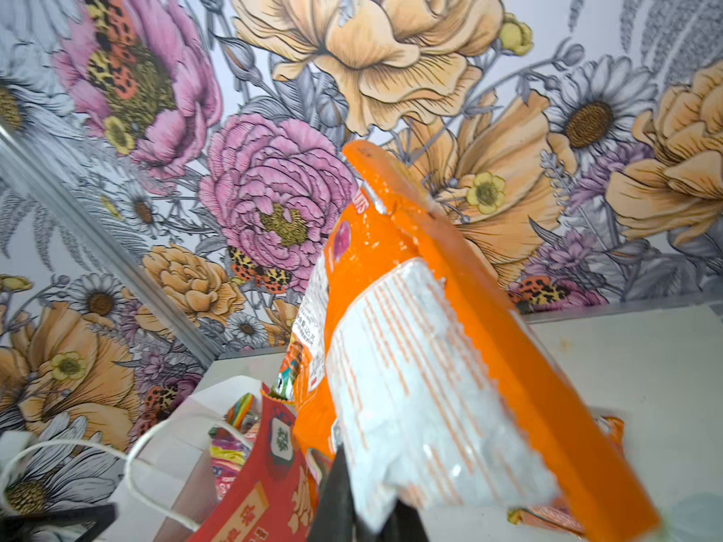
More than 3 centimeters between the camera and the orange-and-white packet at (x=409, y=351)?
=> yes
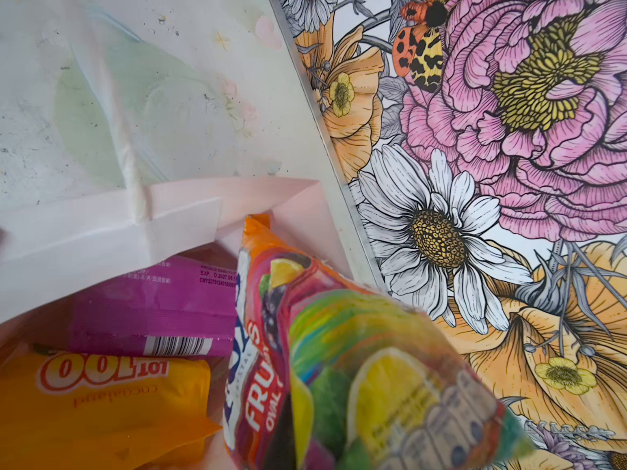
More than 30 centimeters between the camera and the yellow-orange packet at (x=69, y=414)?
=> no
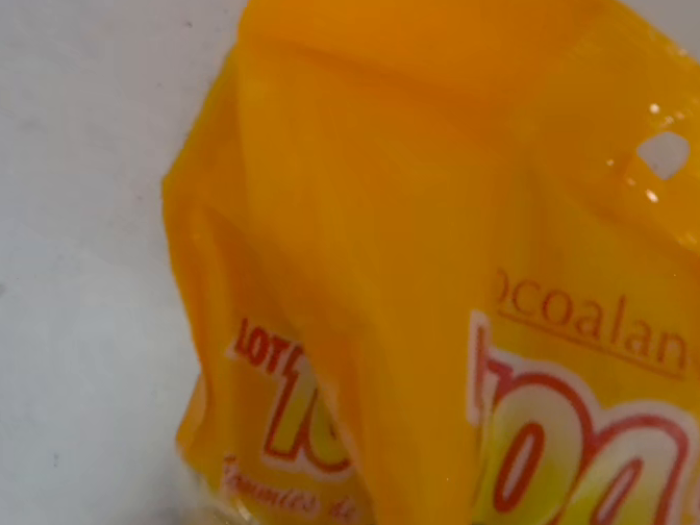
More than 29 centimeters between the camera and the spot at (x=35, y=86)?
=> no
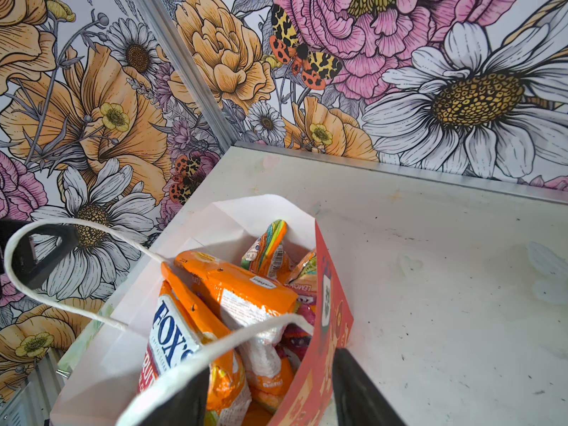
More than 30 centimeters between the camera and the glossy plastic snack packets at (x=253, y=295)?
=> no
